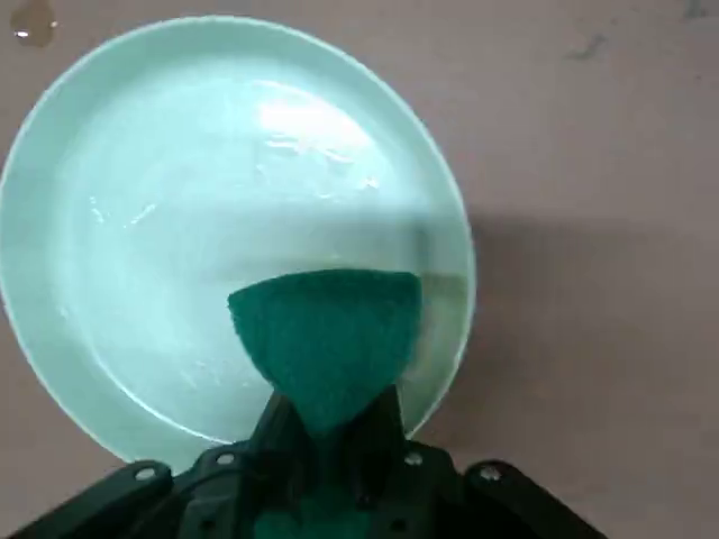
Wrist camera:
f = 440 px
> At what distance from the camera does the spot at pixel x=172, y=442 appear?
I'd estimate 18.8 cm.
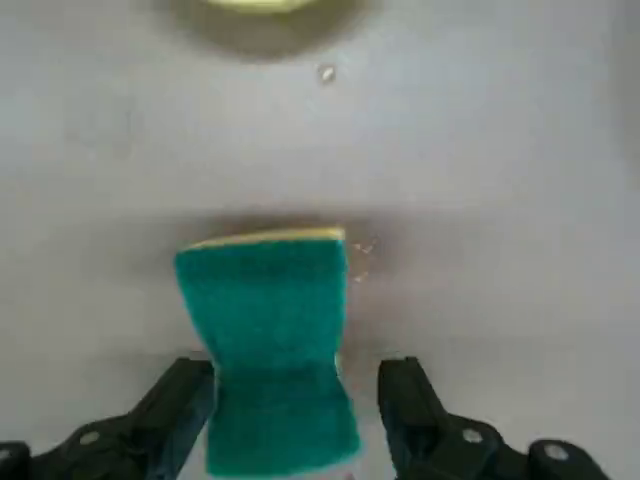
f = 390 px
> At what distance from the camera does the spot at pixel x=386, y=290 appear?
I'd estimate 18.4 cm.
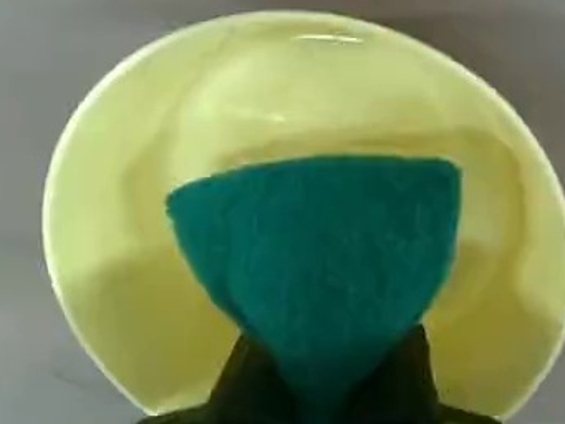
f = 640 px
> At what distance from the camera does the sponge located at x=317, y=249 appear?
I'd estimate 13.1 cm.
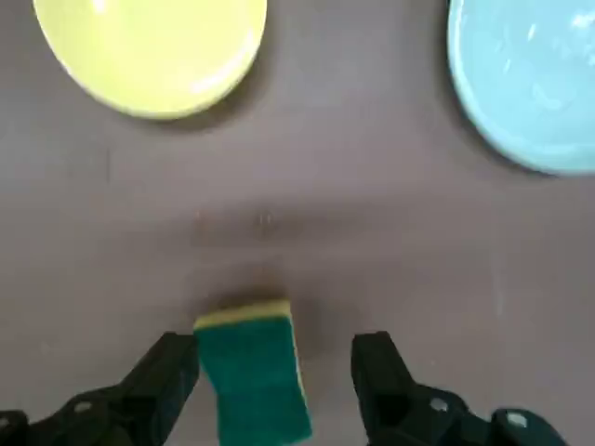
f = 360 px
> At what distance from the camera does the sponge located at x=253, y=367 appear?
I'd estimate 25.0 cm.
